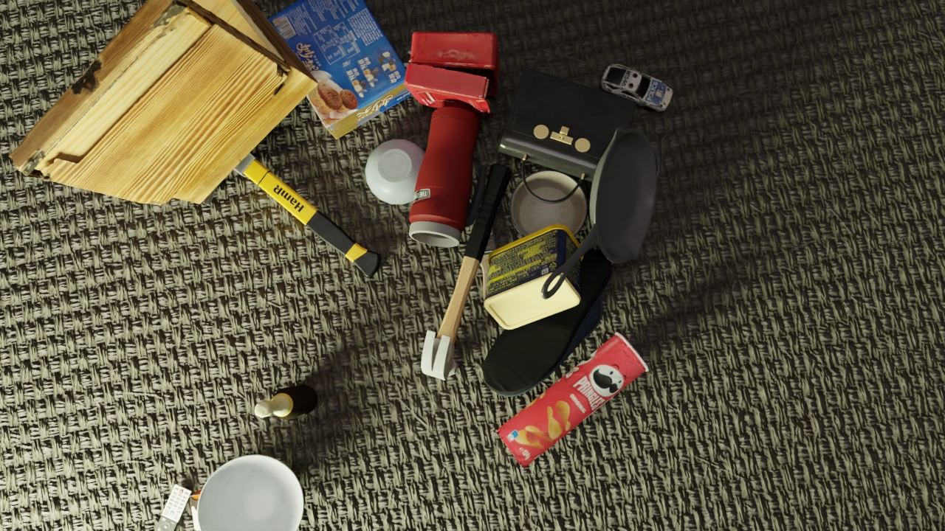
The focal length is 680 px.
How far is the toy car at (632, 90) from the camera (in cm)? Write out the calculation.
Edges: (603, 73), (671, 101)
True size parallel to the image plane: about 11.4 cm
Size in pixels = sqrt((671 - 603)^2 + (101 - 73)^2) = 74 px
Distance from the camera = focal length * true size / size in pixels = 680 * 11.4 / 74 = 104.8 cm
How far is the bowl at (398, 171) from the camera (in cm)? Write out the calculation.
Edges: (394, 139), (394, 205)
True size parallel to the image plane: about 10.3 cm
Size in pixels = 205 - 139 = 66 px
Distance from the camera = focal length * true size / size in pixels = 680 * 10.3 / 66 = 106.1 cm
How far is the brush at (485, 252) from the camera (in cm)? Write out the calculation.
Edges: (493, 223), (478, 294)
True size parallel to the image plane: about 11.2 cm
Size in pixels = sqrt((493 - 478)^2 + (294 - 223)^2) = 73 px
Distance from the camera = focal length * true size / size in pixels = 680 * 11.2 / 73 = 104.3 cm
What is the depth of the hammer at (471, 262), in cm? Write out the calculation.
Edges: (494, 164), (433, 376)
True size parallel to the image plane: about 32.7 cm
Size in pixels = sqrt((494 - 433)^2 + (376 - 164)^2) = 221 px
Distance from the camera = focal length * true size / size in pixels = 680 * 32.7 / 221 = 100.6 cm
